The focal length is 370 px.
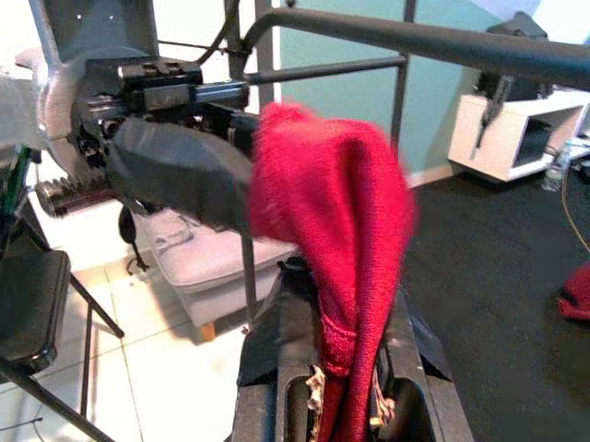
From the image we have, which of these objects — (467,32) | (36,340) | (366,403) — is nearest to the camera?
(366,403)

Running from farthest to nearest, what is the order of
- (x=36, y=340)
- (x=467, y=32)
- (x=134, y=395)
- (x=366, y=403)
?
(x=134, y=395)
(x=36, y=340)
(x=467, y=32)
(x=366, y=403)

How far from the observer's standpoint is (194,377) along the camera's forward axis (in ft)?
3.340

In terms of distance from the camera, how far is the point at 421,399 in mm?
61

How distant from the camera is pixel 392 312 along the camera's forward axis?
0.238 ft

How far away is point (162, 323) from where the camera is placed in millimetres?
1185

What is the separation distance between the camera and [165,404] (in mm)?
954

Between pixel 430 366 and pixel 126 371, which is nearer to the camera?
pixel 430 366

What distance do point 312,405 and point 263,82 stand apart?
1.490 ft

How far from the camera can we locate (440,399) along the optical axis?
0.202 feet

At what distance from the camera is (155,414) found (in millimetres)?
934

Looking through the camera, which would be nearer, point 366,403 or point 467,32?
point 366,403

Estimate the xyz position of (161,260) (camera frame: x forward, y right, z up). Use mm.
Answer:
(957, -339, -113)

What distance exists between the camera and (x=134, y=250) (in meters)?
1.314

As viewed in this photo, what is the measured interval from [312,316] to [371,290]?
0.040ft

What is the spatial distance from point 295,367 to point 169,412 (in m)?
1.043

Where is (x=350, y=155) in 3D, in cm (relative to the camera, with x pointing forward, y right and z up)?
(6.9, 1.0, 1.1)

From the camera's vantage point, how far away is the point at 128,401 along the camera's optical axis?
967 mm

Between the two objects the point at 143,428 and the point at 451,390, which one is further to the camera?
the point at 143,428

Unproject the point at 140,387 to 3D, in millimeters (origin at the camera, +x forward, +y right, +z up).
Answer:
(1002, -413, -461)

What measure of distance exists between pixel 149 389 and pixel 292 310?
1.096 meters

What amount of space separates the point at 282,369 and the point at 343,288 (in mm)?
17

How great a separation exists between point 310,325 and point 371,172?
0.030m
